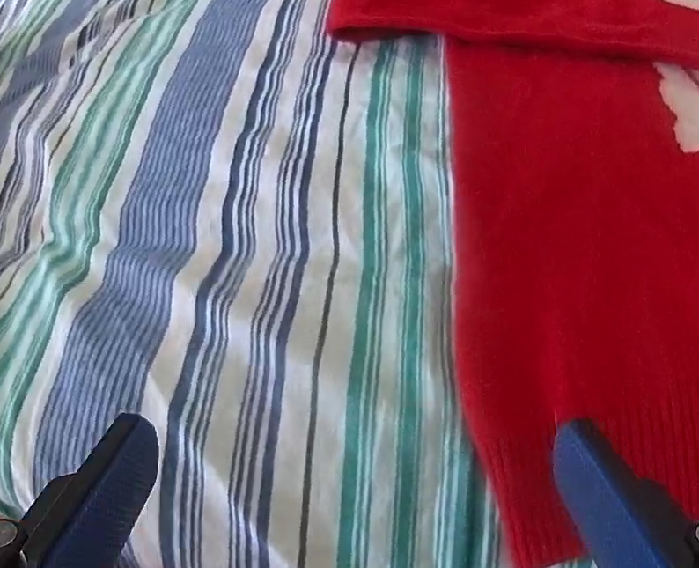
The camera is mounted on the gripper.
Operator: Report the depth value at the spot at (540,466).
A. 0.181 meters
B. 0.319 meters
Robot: A. 0.181 meters
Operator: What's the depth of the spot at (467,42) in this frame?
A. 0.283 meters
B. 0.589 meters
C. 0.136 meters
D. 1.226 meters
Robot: A. 0.283 meters
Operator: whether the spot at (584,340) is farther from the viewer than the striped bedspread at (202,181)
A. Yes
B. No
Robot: B. No
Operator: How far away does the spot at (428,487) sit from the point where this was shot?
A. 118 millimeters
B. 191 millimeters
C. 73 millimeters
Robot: B. 191 millimeters
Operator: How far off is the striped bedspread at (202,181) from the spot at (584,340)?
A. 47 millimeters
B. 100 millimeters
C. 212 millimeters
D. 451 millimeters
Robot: C. 212 millimeters
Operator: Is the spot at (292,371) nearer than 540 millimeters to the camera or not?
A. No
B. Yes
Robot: B. Yes
